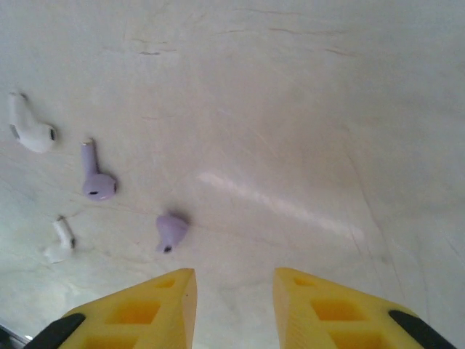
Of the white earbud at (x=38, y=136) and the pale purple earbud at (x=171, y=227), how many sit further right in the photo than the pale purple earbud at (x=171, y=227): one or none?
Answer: none
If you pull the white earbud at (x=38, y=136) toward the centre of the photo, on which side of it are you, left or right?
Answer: right
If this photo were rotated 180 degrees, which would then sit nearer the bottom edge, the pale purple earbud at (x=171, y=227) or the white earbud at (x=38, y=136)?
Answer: the white earbud
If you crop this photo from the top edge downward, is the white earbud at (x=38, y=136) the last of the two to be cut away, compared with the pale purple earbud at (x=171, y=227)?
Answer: no
